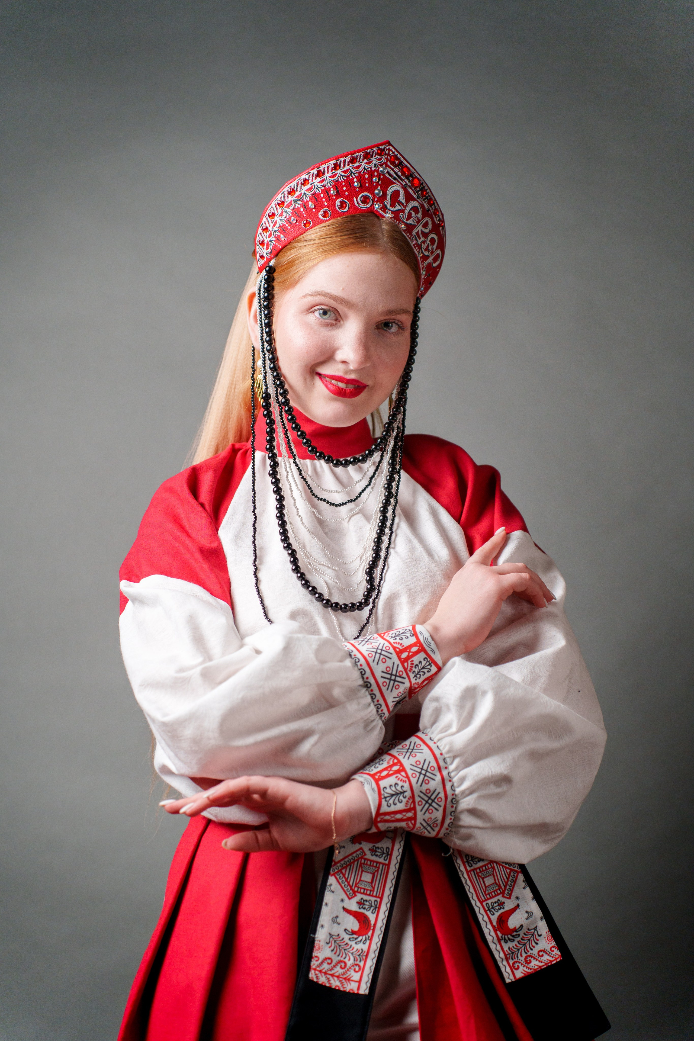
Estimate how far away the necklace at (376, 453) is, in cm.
210.0
